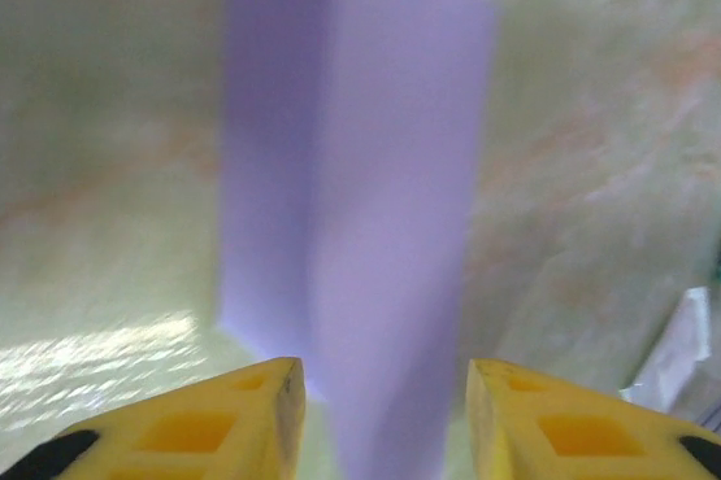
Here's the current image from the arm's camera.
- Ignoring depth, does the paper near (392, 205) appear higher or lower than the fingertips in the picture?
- higher
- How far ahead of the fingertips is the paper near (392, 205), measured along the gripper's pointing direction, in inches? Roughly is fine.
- 3 in
